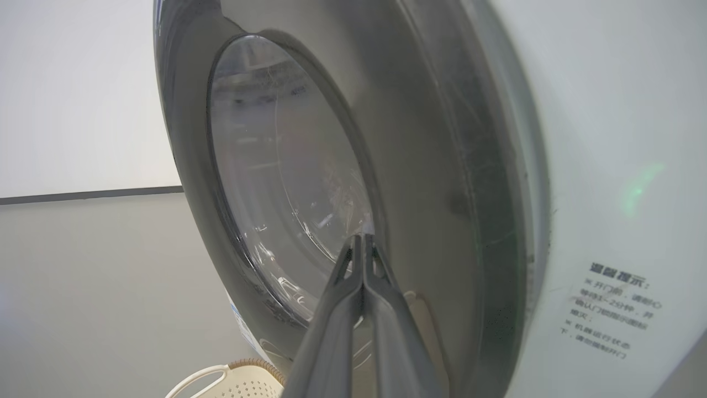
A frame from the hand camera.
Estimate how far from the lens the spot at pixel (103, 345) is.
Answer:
0.639 m
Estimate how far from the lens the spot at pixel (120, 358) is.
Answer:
0.604 m
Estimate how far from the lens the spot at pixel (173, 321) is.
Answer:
0.704 m
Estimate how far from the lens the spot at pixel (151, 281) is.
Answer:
0.852 m
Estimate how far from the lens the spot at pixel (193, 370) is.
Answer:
0.576 m
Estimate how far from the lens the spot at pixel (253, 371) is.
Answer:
0.450 m
